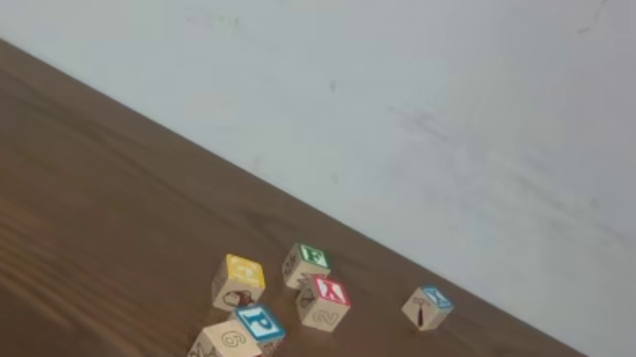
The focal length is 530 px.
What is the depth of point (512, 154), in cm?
55.7
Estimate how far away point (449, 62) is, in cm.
53.3
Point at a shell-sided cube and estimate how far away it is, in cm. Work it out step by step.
Location: (323, 297)
Edges: (297, 295), (347, 312)
Span in the image = sqrt((347 - 297)^2 + (312 - 295)^2) = 53 px
Actual span ≈ 4.2 cm
Depth = focal length * actual span / span in the image = 530 * 4.2 / 53 = 42.0 cm
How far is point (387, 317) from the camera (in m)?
0.499
